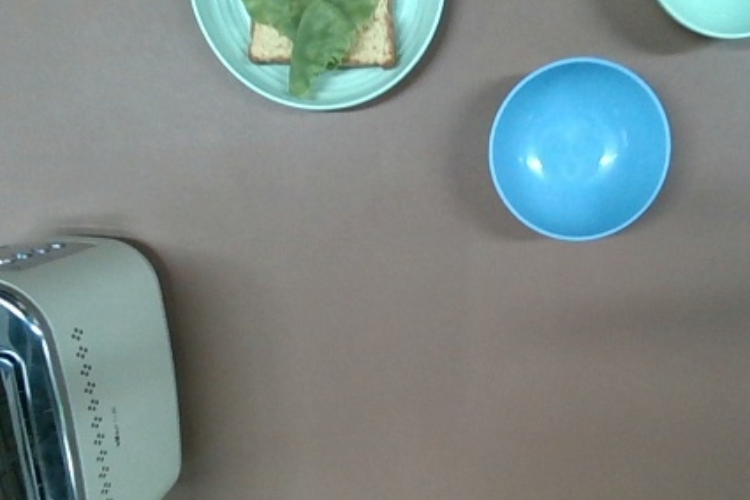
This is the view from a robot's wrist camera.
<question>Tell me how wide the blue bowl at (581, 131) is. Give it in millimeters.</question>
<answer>135</answer>
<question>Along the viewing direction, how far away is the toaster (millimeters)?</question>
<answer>436</answer>
